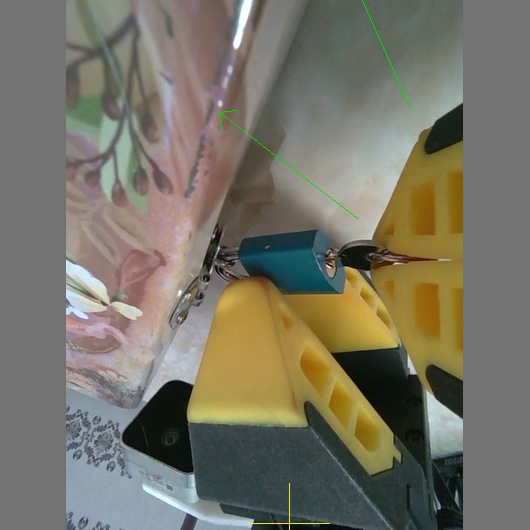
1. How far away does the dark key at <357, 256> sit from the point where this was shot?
about 89 millimetres
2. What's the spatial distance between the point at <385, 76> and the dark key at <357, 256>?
about 61 millimetres
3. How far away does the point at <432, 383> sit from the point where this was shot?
about 62 millimetres
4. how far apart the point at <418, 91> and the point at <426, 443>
about 119 millimetres
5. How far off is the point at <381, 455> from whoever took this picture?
about 86 millimetres
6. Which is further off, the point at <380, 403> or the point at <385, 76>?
the point at <380, 403>
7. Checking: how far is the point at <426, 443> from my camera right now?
about 113 millimetres
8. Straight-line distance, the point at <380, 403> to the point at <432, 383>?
about 81 millimetres
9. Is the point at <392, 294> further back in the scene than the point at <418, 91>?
no
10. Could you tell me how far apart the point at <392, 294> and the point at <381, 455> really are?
about 44 millimetres
